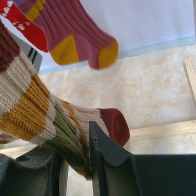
(1) What's the depth of the striped knit sock at x=18, y=110 in this frame? Reply in plain English.
Solution: The camera is 7.2 cm from the striped knit sock at x=18, y=110.
(2) Is the striped knit sock at x=18, y=110 right of the gripper or left of it? Reply in plain English.
Solution: The striped knit sock at x=18, y=110? left.
